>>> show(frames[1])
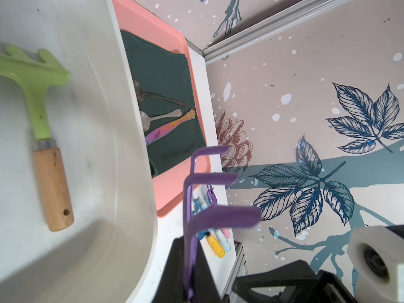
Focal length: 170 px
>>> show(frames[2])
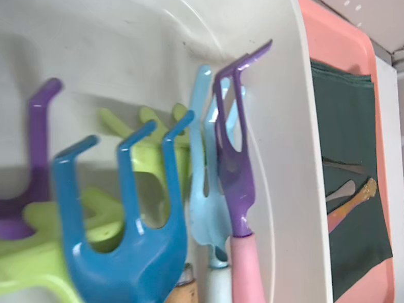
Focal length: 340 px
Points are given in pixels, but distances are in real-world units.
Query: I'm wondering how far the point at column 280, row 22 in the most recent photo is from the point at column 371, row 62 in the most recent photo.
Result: approx 32.6 cm
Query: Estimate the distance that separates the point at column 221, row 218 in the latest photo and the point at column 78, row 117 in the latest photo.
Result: The distance is about 9.9 cm.
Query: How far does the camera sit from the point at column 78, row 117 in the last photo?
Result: 20.6 cm or so.
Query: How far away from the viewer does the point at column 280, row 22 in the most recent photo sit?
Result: Close to 23.3 cm.
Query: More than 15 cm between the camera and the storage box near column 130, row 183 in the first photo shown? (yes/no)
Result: yes
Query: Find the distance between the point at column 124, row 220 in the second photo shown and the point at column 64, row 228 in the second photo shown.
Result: I'd say 3.3 cm.
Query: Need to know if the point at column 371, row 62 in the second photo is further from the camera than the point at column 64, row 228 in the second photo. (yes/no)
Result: yes
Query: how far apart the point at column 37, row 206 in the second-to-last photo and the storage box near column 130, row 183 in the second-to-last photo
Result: It's about 9.3 cm.
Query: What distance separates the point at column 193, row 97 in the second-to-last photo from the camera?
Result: 48.1 cm or so.
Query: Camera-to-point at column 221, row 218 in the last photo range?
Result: Estimated at 22.1 cm.
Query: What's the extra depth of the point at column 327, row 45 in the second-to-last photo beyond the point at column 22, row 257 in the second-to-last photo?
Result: Looks like 37.9 cm.
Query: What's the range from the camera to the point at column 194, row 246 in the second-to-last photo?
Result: 7.5 cm from the camera.
